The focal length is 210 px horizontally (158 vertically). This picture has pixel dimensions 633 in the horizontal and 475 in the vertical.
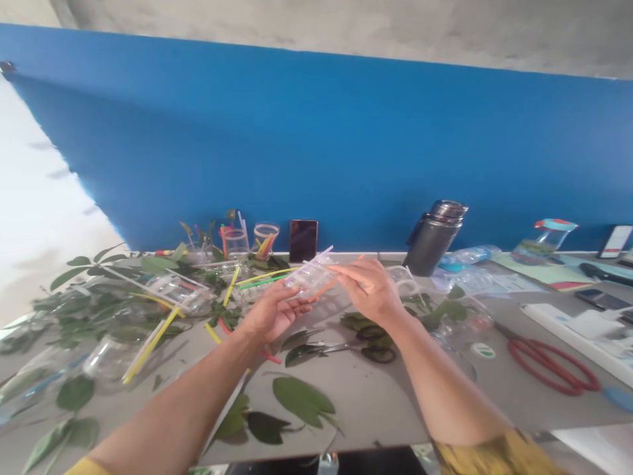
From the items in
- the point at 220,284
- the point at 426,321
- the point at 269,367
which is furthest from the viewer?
the point at 220,284

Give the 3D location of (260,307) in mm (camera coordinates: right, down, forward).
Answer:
(-86, 142, 316)

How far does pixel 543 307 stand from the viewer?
47.1cm

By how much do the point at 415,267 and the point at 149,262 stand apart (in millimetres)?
642

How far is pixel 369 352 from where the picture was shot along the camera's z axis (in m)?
0.35

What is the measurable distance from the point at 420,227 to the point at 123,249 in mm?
818

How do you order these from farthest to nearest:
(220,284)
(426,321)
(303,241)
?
1. (303,241)
2. (220,284)
3. (426,321)

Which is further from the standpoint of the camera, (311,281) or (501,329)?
(501,329)

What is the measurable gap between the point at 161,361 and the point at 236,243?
0.37m

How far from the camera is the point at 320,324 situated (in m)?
0.41

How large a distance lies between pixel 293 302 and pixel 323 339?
97mm

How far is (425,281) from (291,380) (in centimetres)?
45.2

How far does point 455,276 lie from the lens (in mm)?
563

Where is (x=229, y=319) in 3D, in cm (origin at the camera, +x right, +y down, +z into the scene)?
(-16.9, 21.1, 39.9)

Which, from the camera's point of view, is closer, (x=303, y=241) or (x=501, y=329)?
(x=501, y=329)

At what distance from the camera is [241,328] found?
0.993ft

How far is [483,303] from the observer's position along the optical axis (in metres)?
0.50

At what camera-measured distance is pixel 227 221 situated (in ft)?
1.83

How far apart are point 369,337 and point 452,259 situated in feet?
1.39

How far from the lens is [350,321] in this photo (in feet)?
1.35

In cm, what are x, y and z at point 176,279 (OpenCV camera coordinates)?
(-28.7, 11.4, 41.6)

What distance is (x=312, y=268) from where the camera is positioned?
1.232 feet

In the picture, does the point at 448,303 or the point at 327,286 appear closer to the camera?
the point at 327,286
